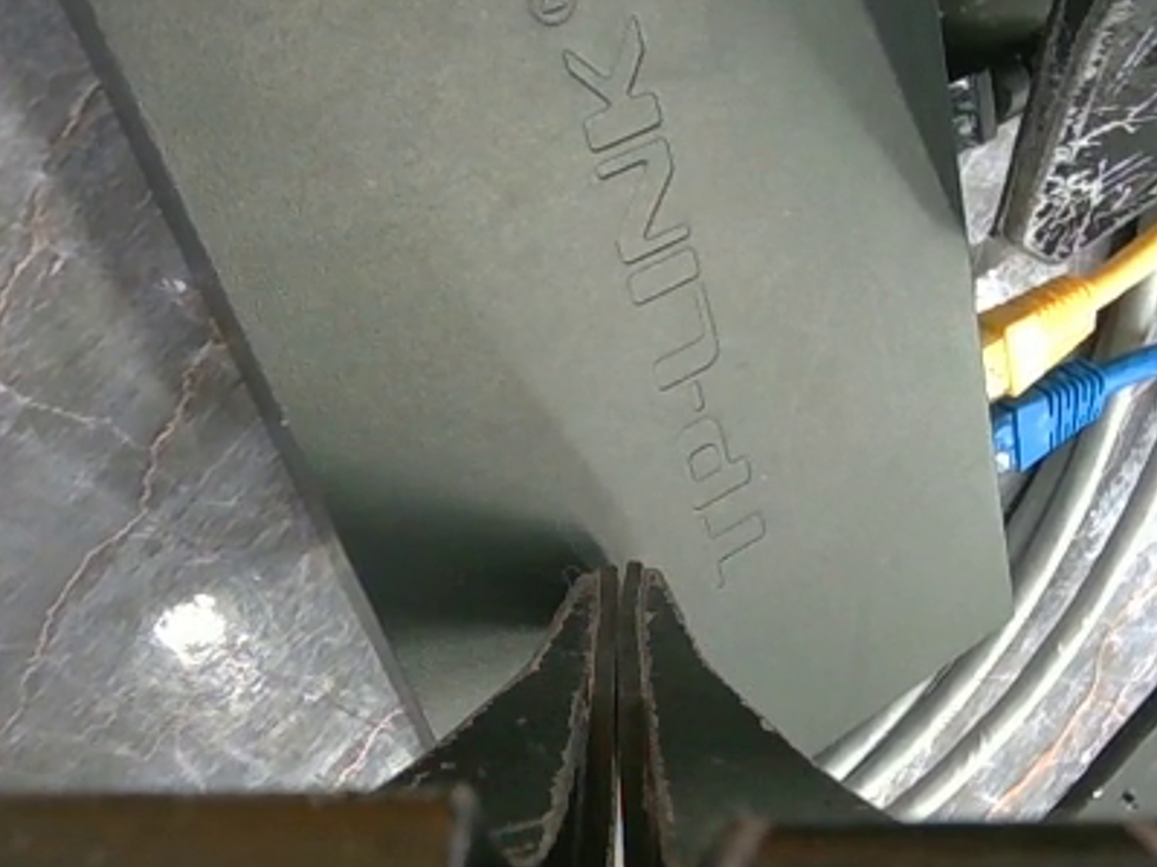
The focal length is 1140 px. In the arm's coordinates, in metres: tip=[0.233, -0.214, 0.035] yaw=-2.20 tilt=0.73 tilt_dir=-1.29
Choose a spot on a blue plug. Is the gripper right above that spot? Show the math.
Blue plug: at (1045, 427)
Spot straight below the gripper: (528, 522)
Gap right in the picture ≈ 0.091 m
Gap up in the picture ≈ 0.006 m
Picture right, in the arm's axes = (cos(yaw), sin(yaw)) = (cos(-2.20), sin(-2.20)) = (-0.589, -0.808)
Picture up, in the arm's axes = (-sin(yaw), cos(yaw)) = (0.808, -0.589)
Move = gap right × picture right + gap up × picture up = 0.091 × (-0.589, -0.808) + 0.006 × (0.808, -0.589) = (-0.049, -0.077) m
New position = tip + move = (0.233, -0.214) + (-0.049, -0.077) = (0.184, -0.291) m
Length of the move = √((-0.049)² + (-0.077)²) = 0.091 m
Lined up (within 0.02 m)? 0.091 ≥ 0.02, so no
